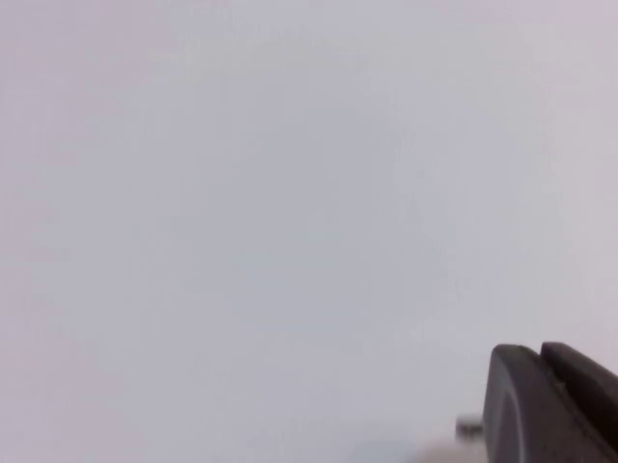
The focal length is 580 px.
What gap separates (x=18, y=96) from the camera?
0.609 meters

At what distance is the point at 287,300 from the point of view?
610mm

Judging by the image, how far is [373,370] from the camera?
0.606m

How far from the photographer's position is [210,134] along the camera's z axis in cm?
60.9

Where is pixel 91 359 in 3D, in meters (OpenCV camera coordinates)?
(-0.226, 0.127, 0.619)

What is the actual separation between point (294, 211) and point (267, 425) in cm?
22.5

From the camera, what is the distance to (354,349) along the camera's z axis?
60.7 centimetres

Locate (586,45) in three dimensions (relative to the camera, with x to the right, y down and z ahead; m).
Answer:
(0.282, -0.194, 0.589)

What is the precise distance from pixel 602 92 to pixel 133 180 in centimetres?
48.5

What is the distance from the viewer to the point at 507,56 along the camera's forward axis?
1.950ft

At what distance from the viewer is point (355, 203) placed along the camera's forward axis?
0.606 meters

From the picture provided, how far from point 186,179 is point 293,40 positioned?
0.181 metres

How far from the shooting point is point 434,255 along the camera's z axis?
60.4 cm

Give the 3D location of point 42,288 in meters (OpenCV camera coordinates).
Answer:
(-0.277, 0.053, 0.620)

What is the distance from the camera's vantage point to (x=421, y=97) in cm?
59.8

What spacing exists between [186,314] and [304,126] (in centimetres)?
23.3

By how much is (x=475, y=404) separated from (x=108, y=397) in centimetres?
38.1

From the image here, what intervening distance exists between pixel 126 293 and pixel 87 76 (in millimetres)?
228
